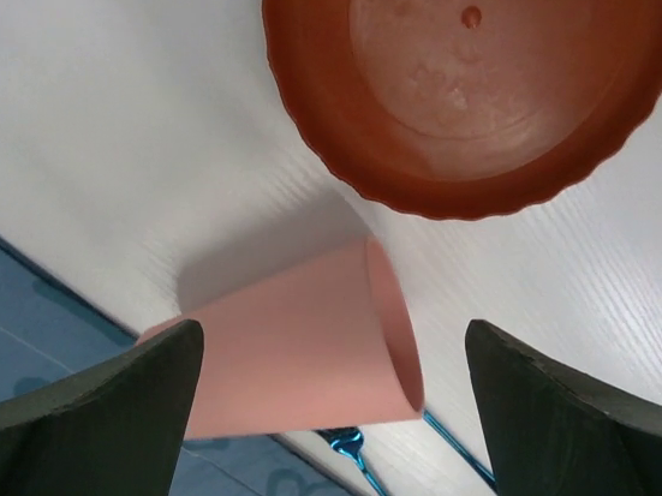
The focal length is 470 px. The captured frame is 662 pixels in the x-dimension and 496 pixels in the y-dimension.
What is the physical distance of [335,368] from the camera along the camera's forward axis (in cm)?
18.6

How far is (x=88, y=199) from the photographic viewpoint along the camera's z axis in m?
0.239

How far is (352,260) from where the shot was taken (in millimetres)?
197

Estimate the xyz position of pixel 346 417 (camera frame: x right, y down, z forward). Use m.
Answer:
(0.007, 0.072, 0.199)

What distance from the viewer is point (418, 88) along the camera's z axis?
215mm

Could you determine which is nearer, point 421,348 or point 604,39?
point 604,39

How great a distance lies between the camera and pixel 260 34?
0.205 meters

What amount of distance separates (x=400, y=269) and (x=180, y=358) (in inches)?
5.99

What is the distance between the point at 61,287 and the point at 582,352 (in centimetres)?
30.7

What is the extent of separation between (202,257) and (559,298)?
201 mm

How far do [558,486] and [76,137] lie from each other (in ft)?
0.773

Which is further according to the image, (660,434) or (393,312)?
(393,312)

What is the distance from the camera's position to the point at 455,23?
0.665 ft

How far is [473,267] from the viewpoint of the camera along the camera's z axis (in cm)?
25.5

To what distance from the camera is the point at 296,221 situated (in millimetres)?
243

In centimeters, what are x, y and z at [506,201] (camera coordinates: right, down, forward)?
(8.5, -2.3, 22.7)

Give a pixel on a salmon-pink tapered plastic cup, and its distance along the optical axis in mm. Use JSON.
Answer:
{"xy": [303, 360], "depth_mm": 190}

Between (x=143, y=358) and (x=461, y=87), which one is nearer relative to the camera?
(x=143, y=358)
